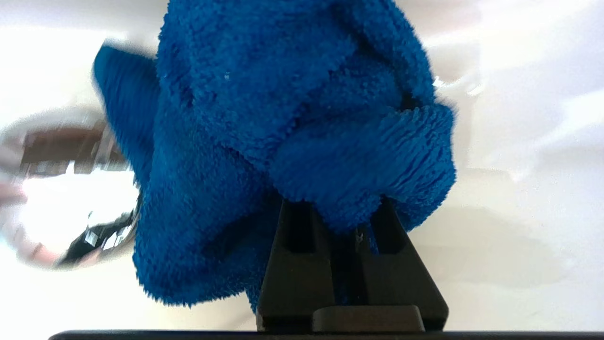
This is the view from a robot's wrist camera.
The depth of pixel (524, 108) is 14.7 centimetres.
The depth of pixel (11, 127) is 16.0 centimetres.
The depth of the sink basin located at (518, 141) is 15.0 centimetres.
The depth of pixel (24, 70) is 15.9 centimetres.
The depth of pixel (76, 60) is 16.0 centimetres.
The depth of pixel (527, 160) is 15.0 centimetres.
